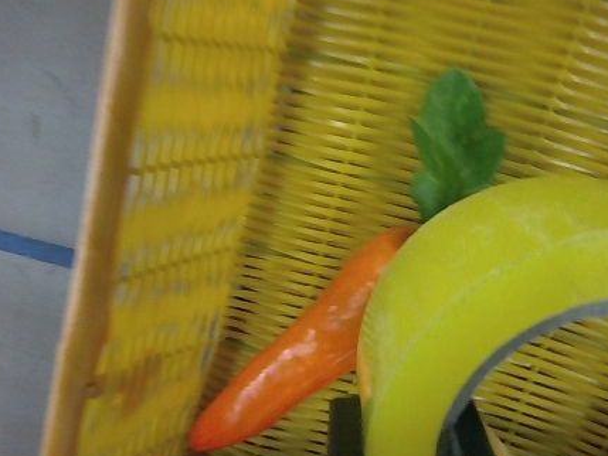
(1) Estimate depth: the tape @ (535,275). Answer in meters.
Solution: 0.121m.
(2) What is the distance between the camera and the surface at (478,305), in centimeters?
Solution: 12.4cm.
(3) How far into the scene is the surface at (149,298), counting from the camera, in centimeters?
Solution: 25.0cm.
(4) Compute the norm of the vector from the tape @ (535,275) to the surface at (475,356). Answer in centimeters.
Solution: 2.0cm.
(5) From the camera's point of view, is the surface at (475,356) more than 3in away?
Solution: Yes.
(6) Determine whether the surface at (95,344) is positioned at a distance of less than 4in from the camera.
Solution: No.
